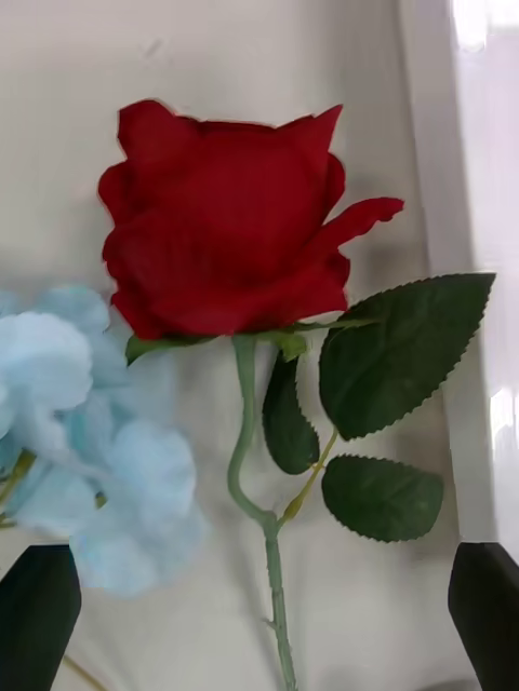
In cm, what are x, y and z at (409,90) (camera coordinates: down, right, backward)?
(-9.3, 5.6, -15.2)

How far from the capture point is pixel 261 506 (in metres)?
0.187

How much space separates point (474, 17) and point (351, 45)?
4.0 cm

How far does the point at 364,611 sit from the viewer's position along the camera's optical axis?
0.212 m

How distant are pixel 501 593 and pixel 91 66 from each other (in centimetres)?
18.0

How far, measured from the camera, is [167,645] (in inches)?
7.74

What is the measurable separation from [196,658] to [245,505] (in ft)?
0.281

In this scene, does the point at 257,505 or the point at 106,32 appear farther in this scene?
the point at 257,505

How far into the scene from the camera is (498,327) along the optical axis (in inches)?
6.75

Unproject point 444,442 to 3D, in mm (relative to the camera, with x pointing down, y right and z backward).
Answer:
(44, 88, -194)

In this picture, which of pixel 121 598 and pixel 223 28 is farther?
pixel 121 598

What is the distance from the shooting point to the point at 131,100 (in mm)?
138

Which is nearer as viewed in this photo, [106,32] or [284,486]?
[106,32]

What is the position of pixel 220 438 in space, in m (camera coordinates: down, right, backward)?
(0.038, -0.014, -0.175)

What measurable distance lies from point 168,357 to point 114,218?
2.08 inches

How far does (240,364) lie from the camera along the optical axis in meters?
0.167

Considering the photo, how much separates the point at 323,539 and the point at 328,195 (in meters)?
0.150

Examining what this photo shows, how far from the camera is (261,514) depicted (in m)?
0.187

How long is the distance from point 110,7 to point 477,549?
0.183 m

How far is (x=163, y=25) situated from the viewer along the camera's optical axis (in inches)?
5.30

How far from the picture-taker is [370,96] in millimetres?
151
